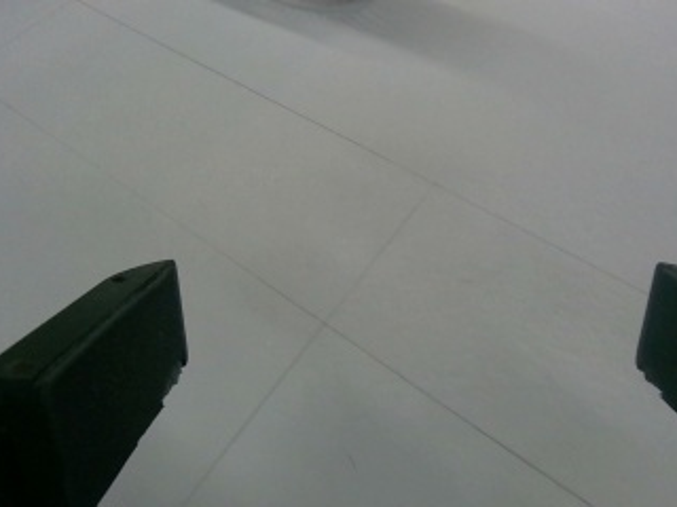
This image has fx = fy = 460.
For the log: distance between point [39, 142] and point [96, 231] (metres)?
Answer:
Somewhere around 0.081 m.
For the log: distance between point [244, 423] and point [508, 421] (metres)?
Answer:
Somewhere around 0.107 m.
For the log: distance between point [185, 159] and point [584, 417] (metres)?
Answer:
Somewhere around 0.233 m.
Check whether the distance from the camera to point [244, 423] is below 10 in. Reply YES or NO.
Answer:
YES
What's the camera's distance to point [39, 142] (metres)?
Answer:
The camera is 0.278 m from point [39, 142].
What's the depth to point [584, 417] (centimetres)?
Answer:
Roughly 17.7 cm.
